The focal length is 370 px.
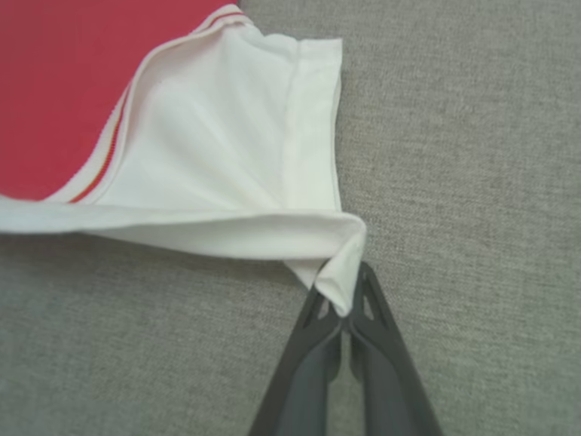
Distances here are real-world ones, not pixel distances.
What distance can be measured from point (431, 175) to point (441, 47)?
0.205ft

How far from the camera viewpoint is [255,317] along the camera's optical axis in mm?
117

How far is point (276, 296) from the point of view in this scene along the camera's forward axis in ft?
0.388

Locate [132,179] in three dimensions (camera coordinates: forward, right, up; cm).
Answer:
(13.9, -5.6, 1.3)

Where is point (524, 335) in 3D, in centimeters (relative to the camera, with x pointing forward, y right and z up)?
(9.8, 6.7, -3.4)

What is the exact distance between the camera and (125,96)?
0.156 metres

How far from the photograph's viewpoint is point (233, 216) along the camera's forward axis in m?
0.115

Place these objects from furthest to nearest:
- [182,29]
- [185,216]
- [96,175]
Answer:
[182,29] > [96,175] > [185,216]

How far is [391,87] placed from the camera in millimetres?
144

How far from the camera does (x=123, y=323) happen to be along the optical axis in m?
0.125

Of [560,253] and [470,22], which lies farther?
[470,22]

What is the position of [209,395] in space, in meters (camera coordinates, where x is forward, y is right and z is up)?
(0.110, -0.024, -0.053)

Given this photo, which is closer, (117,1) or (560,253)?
(560,253)

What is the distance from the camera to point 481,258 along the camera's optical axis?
0.109 metres

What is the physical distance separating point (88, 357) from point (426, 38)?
6.86 inches

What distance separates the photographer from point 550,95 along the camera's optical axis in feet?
0.427

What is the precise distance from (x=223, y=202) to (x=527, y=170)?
0.104 metres

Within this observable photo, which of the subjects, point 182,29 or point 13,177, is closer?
point 13,177

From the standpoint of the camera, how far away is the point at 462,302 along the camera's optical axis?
105mm

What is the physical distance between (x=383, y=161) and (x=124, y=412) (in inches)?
4.57

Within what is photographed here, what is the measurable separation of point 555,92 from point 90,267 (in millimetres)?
182

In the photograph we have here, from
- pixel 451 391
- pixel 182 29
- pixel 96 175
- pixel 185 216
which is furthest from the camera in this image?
pixel 182 29

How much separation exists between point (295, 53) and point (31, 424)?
0.522 feet
